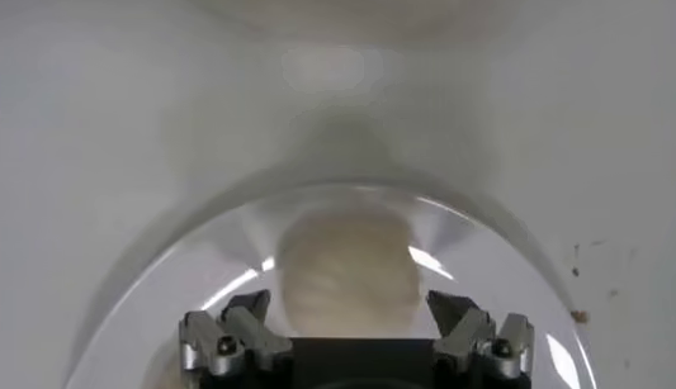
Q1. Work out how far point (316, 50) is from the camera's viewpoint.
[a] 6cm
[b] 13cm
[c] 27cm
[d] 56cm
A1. c

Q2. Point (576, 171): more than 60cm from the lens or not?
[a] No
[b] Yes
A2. a

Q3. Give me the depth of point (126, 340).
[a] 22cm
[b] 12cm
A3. a

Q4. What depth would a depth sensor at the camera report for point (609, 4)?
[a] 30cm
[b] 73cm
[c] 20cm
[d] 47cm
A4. a

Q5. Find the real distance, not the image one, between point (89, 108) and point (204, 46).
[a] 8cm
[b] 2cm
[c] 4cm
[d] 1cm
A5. a

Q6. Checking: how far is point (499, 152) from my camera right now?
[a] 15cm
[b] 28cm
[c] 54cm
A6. b

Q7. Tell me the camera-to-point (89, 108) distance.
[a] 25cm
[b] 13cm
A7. a

